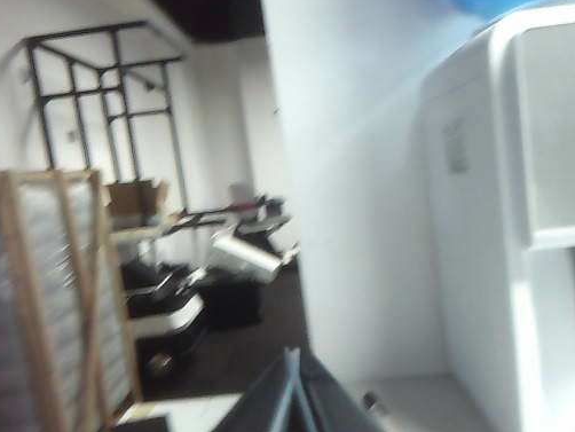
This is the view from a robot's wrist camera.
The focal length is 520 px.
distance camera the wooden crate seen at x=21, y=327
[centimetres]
about 176.4 centimetres
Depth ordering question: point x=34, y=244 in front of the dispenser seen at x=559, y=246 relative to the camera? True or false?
false
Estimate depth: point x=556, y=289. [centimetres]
about 40.5 centimetres
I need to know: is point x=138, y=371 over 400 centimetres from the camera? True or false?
false
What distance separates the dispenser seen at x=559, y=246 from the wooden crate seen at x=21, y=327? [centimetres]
about 180.6 centimetres
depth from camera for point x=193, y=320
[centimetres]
about 284.7 centimetres
